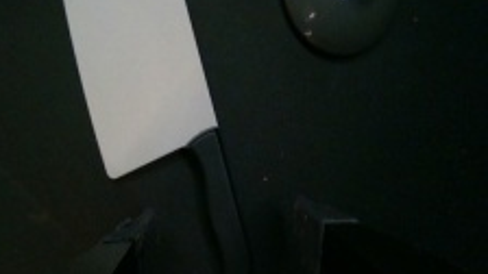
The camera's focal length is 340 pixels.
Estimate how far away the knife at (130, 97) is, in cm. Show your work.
Real size ≈ 5.3 cm
Edges: (90, 108), (204, 78)
Size in pixels = √((204 - 90)² + (108 - 78)²) = 118 px
Depth = focal length × real size / size in pixels = 340 × 5.3 / 118 = 15.3 cm
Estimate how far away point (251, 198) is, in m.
0.157
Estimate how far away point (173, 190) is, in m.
0.158
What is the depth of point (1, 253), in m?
0.160
